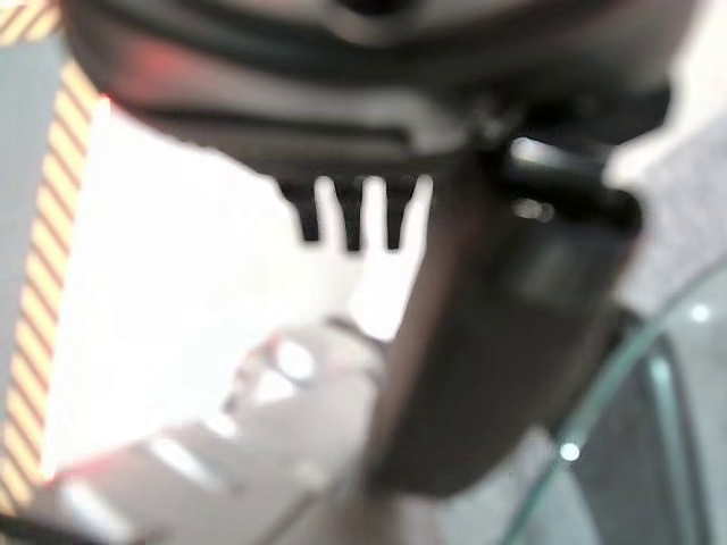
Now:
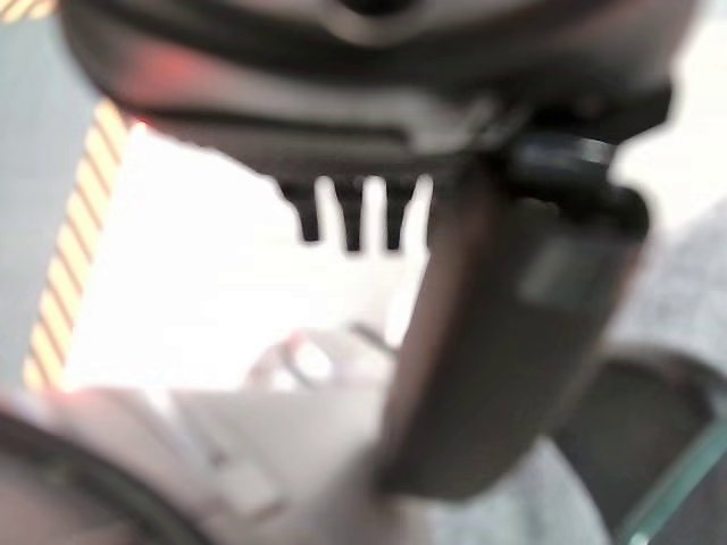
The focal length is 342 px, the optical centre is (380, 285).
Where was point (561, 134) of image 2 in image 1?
on the gripper
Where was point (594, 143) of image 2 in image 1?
on the gripper
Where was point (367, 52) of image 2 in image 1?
on the gripper
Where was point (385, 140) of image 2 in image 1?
on the gripper
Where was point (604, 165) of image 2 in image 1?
on the gripper
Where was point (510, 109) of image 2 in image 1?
on the gripper
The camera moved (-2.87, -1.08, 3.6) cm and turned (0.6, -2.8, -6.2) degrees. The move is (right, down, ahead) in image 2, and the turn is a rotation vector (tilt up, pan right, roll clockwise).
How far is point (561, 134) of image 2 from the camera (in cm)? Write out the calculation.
Match in image 1: it moves with the camera, so can't triangulate
Estimated depth ≈ 5.2 cm
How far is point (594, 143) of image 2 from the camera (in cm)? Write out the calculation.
Match in image 1: it moves with the camera, so can't triangulate
Estimated depth ≈ 5.2 cm
